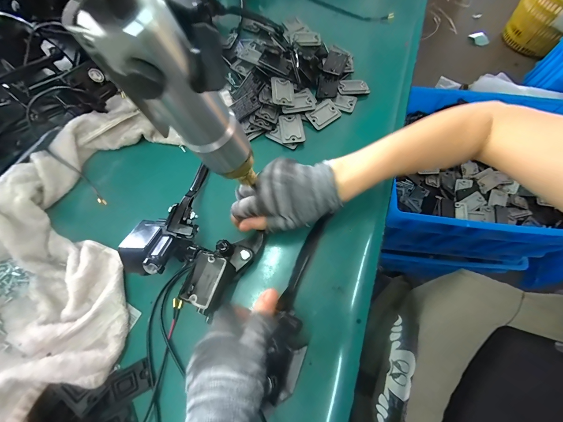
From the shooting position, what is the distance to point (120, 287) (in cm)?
30.0

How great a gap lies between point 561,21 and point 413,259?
1.596m

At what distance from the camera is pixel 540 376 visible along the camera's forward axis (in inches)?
6.73

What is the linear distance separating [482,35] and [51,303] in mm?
2392

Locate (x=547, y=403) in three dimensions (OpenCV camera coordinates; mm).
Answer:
(173, 125, 165)

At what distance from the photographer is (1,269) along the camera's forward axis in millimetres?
308

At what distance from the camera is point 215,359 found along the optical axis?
211 mm

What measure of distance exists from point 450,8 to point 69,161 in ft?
8.186

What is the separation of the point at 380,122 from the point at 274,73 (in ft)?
0.620

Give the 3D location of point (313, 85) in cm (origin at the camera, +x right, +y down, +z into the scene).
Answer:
(5.5, -21.3, 43.3)

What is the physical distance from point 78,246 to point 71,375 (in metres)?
0.143

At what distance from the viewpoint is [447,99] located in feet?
2.210

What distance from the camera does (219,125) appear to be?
0.570 feet

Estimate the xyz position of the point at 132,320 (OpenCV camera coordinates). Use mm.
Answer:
(-174, 128, 297)

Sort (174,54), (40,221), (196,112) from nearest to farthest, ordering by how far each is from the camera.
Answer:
1. (174,54)
2. (196,112)
3. (40,221)

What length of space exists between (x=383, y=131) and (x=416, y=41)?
0.239 metres

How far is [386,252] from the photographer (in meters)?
0.825

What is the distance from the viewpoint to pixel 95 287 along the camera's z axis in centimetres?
30.3

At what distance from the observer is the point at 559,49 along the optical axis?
128.4cm

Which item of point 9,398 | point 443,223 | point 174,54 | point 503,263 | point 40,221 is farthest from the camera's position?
point 503,263

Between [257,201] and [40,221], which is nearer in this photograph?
[257,201]

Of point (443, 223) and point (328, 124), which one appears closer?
point (328, 124)

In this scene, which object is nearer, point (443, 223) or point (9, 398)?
point (9, 398)
